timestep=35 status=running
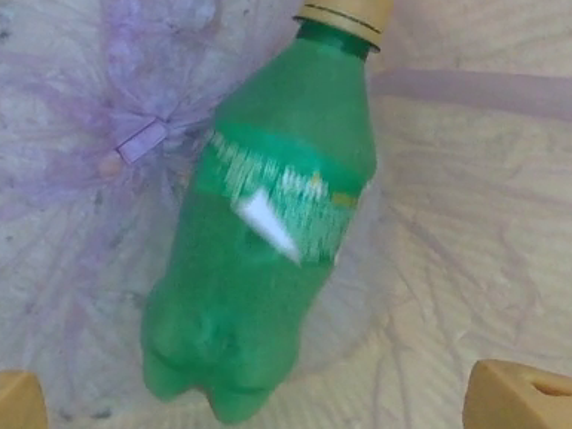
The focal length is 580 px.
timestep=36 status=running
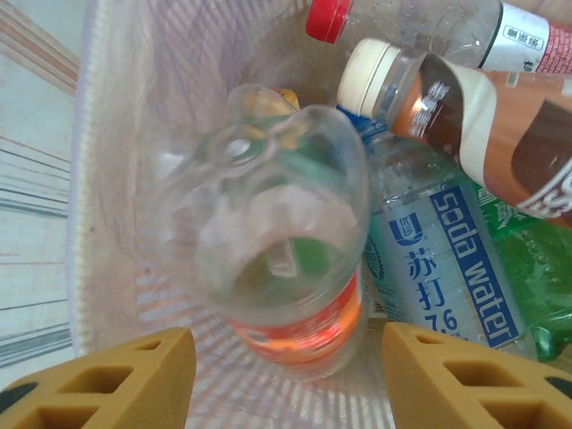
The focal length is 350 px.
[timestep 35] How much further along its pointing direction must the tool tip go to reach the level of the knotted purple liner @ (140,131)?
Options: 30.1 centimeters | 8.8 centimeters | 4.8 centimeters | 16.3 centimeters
16.3 centimeters
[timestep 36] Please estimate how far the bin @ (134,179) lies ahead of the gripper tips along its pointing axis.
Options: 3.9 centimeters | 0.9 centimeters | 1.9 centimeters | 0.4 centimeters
3.9 centimeters
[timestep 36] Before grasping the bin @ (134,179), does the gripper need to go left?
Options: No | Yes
Yes
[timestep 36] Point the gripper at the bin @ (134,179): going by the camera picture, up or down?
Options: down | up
up
